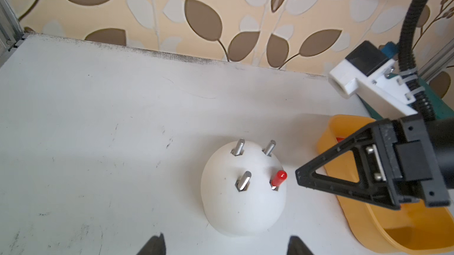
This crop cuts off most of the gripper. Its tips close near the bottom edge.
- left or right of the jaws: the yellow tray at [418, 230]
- Right.
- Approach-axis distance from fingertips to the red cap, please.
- Roughly 10.8 centimetres.
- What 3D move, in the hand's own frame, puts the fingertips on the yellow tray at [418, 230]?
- 34.6 centimetres to the right, 21.5 centimetres down and 18.0 centimetres forward.
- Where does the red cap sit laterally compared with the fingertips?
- 5.9 centimetres to the right.
